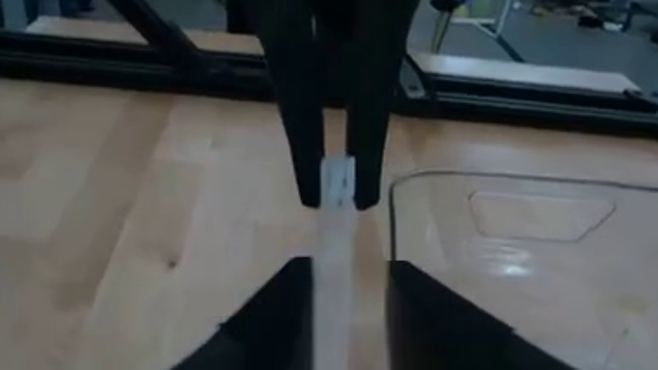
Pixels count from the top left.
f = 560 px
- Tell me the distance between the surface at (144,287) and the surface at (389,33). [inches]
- 10in
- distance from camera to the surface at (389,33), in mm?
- 123mm
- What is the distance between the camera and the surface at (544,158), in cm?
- 52cm
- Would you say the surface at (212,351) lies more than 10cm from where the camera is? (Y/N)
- N
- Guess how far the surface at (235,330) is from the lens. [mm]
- 74mm
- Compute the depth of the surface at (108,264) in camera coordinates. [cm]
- 33cm
